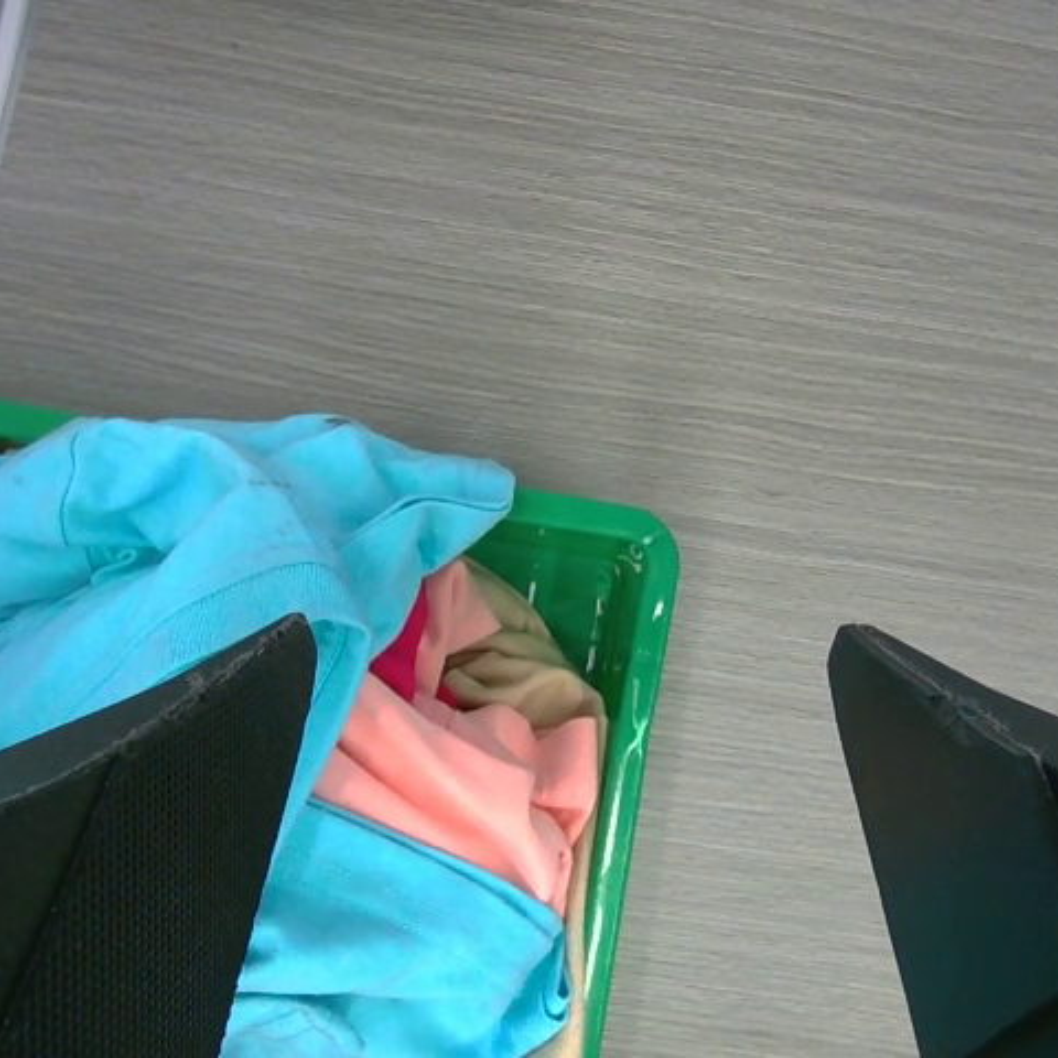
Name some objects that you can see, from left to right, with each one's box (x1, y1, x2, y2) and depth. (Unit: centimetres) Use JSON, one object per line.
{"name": "light blue cloth", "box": [223, 802, 569, 1058], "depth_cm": 22.0}
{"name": "pink cloth", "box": [315, 562, 600, 913], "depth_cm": 24.4}
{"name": "red cloth", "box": [370, 589, 456, 708], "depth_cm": 26.3}
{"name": "beige cloth", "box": [443, 562, 606, 1058], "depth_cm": 30.7}

